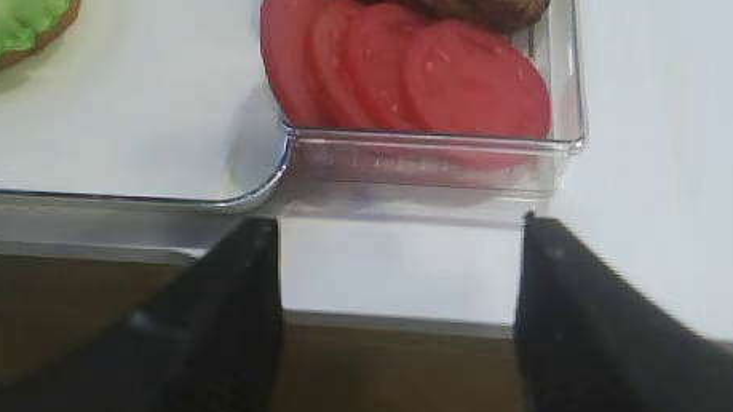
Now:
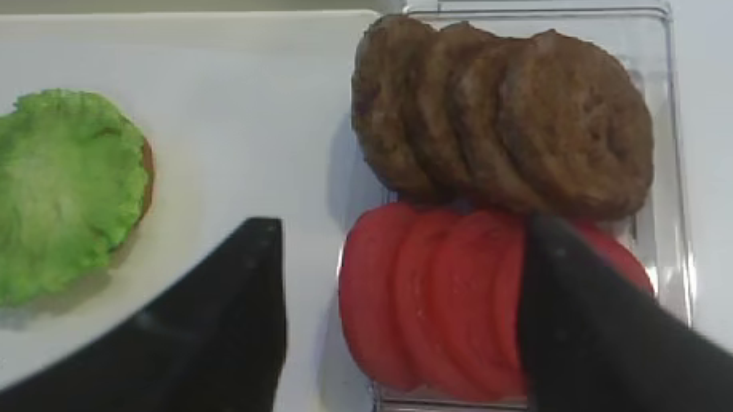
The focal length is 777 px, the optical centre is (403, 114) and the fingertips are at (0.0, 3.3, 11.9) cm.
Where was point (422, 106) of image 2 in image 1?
out of view
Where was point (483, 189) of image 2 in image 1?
out of view
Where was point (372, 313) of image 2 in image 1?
[289, 51]
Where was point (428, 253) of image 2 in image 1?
[345, 23]
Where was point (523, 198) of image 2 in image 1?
out of view
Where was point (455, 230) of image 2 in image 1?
[372, 11]
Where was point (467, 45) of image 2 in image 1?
out of view
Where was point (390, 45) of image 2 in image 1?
out of view
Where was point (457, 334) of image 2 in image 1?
[369, 85]
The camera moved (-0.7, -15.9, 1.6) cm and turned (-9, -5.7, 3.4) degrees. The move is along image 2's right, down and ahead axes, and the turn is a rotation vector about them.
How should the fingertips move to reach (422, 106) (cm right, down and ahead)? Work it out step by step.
Same point in image 1: out of view, so can't triangulate
Estimated depth ~ 35.0 cm
Right of the camera = (x - centre x) * depth / focal length = (422 - 403) * 35.0 / 777 = 0.9 cm
Down from the camera = (y - centre y) * depth / focal length = (106 - 114) * 35.0 / 777 = -0.4 cm
Offset = (right, down, depth) - fingertips = (0.9, -0.4, 35.0) - (0.0, 3.3, 11.9) = (0.9, -3.7, 23.1) cm
Is that point where the fingertips would close? no
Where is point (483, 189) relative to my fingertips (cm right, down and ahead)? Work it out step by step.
Same point in image 1: out of view, so can't triangulate
Estimated depth ~ 34.7 cm
Right of the camera = (x - centre x) * depth / focal length = (483 - 403) * 34.7 / 777 = 3.6 cm
Down from the camera = (y - centre y) * depth / focal length = (189 - 114) * 34.7 / 777 = 3.3 cm
Offset = (right, down, depth) - fingertips = (3.6, 3.3, 34.7) - (0.0, 3.3, 11.9) = (3.6, 0.0, 22.8) cm
Is that point where the fingertips would close? no
